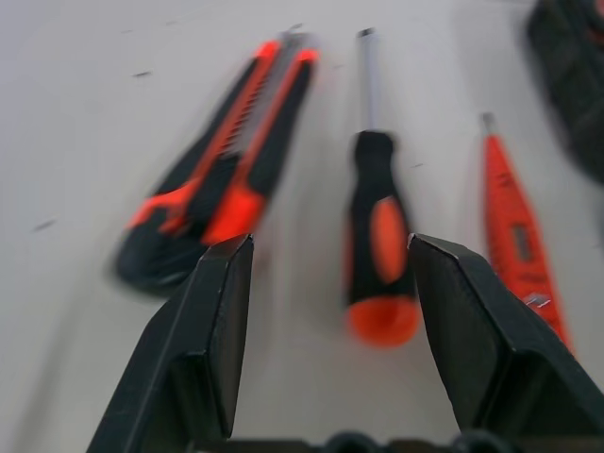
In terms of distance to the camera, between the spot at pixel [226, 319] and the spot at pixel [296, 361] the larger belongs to the spot at pixel [296, 361].
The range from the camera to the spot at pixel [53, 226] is 121 mm.
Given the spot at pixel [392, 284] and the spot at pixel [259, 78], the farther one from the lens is the spot at pixel [259, 78].
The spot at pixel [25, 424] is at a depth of 94 mm.
